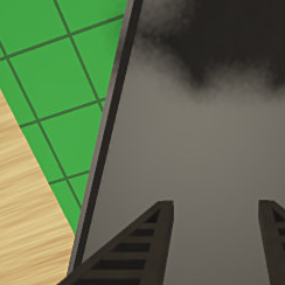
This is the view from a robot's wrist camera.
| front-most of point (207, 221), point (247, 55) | point (247, 55) |
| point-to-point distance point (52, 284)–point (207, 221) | 0.103 m |
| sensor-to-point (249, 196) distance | 0.226 m |
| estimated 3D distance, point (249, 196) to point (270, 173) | 0.017 m |
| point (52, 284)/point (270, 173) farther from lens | point (52, 284) |
